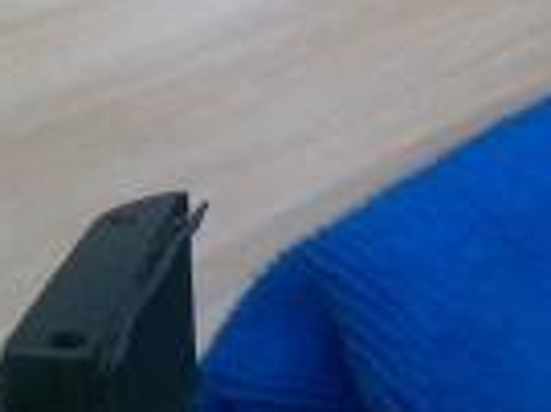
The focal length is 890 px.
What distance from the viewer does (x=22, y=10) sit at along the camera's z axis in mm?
204

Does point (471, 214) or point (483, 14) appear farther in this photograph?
point (483, 14)

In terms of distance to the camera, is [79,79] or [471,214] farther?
[79,79]

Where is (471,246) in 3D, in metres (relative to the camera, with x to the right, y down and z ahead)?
(0.032, 0.007, 0.142)

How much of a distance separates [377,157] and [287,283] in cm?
5.8

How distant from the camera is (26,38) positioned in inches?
7.83

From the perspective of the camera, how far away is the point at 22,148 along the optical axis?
0.598 feet

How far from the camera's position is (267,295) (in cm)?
14.2

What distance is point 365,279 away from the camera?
0.442 feet

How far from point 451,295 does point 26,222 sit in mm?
84

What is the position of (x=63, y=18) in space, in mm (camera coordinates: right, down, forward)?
(-48, -42, 203)

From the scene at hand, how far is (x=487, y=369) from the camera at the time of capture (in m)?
0.130

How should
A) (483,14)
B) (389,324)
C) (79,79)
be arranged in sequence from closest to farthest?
(389,324) < (79,79) < (483,14)

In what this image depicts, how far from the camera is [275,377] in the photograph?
0.455 feet

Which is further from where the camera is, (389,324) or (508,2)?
(508,2)

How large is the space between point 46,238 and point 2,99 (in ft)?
0.119

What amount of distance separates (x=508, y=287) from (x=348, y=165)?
0.062m

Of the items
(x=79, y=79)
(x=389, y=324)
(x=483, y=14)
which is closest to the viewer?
(x=389, y=324)

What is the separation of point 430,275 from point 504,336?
0.015 m

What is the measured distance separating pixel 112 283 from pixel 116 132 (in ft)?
0.354

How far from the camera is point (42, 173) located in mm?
179

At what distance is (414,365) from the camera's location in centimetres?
12.9

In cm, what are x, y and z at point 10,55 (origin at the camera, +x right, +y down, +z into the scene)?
(-5.7, -3.3, 19.6)
